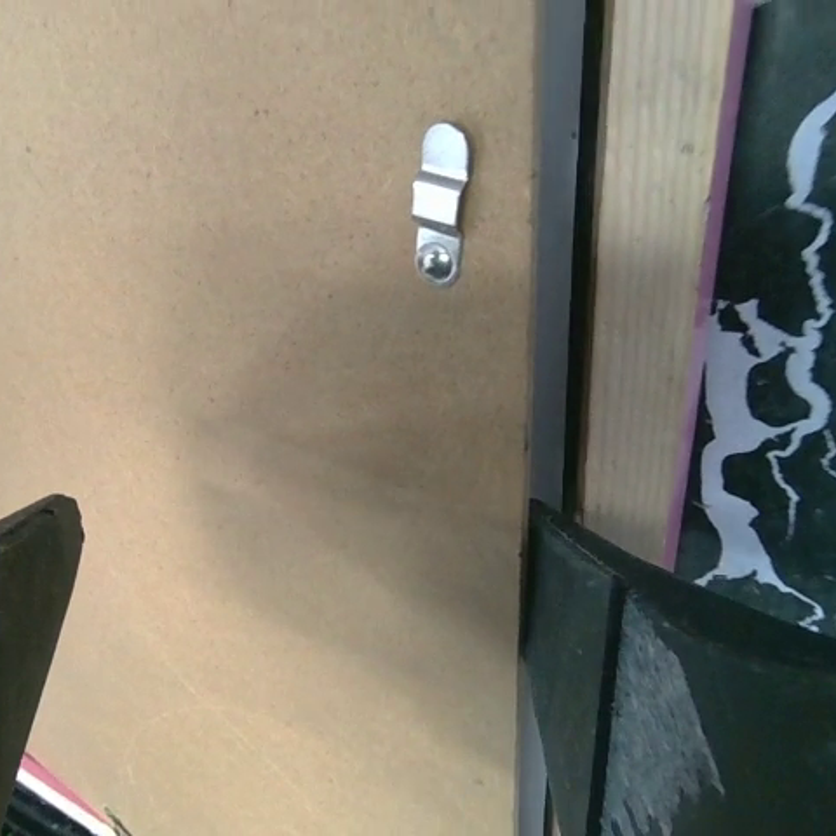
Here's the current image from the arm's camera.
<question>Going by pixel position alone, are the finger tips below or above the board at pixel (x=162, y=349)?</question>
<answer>below</answer>
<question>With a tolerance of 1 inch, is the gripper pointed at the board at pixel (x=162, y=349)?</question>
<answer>no</answer>
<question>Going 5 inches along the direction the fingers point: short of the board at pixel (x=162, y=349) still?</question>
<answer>no</answer>
